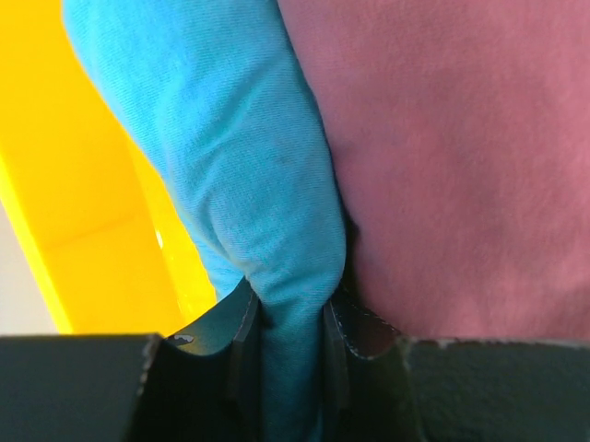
Q: Tell me the distance between the camera and the teal t-shirt at 230,138.
A: Approximately 9.8 centimeters.
Q: In terms of distance from the camera, does the red-pink t-shirt at 461,157 exceed pixel 51,69?
A: nope
Q: How far from the yellow tray at 83,212 is the red-pink t-shirt at 461,157?
A: 19.2 centimeters
Q: Check whether the distance from the camera to pixel 455,117 exceeds 20 centimeters.
A: nope
Q: Along the viewing direction, how far away is the teal-blue t-shirt at 230,157?
A: It's 9.8 centimeters away.
Q: What is the direct line distance between the teal t-shirt at 230,138 and the teal-blue t-shirt at 230,157?
A: About 0.5 centimeters, straight-line.
Q: If you measured straight from pixel 51,69 to pixel 354,147 with a ruler, what would you get?
A: Estimated: 17.2 centimeters.
Q: What's the as-the-crow-flies distance from pixel 244,157 to pixel 455,117?
A: Best guess: 5.5 centimeters.
